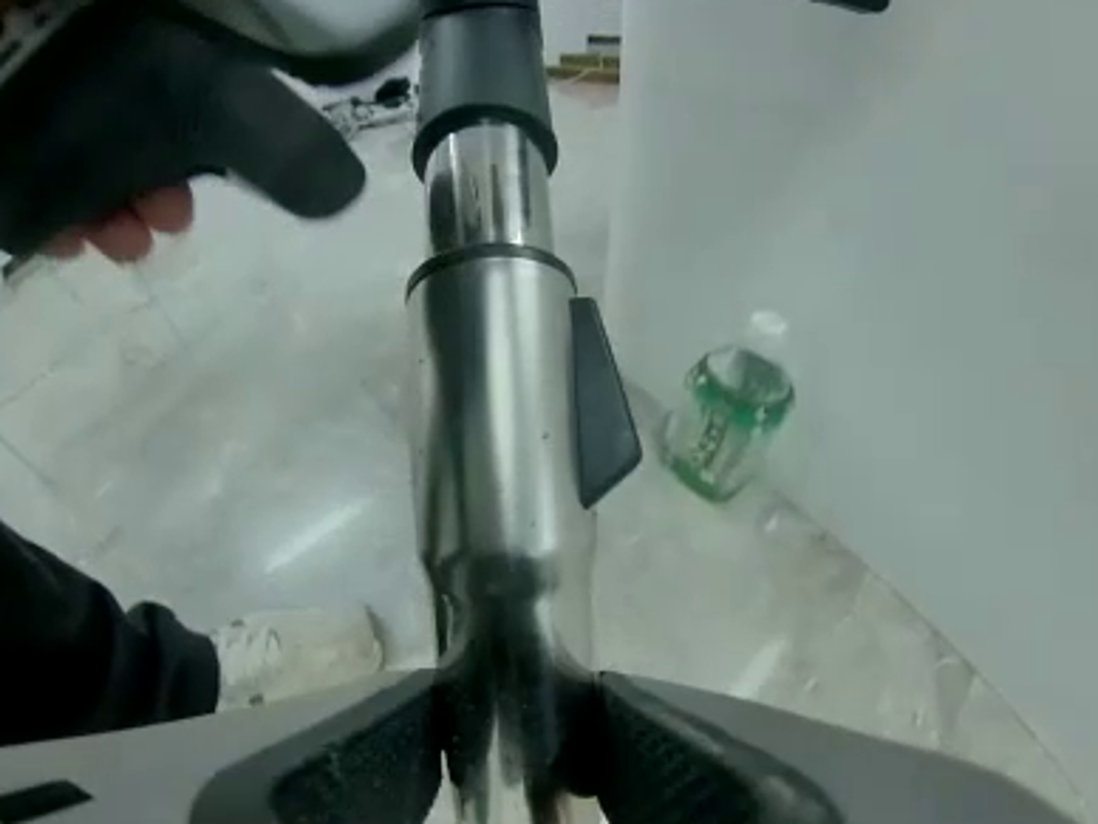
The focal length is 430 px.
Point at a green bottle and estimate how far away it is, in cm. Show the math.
Location: (737, 420)
Opposite edges: (688, 378), (776, 424)
Size in the image = √((776 − 688)² + (424 − 378)²) = 99 px
Actual size ≈ 9.0 cm
Depth = focal length × actual size / size in the image = 430 × 9.0 / 99 = 39.1 cm
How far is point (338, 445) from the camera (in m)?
0.544
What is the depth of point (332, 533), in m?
0.467
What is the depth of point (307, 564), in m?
0.444
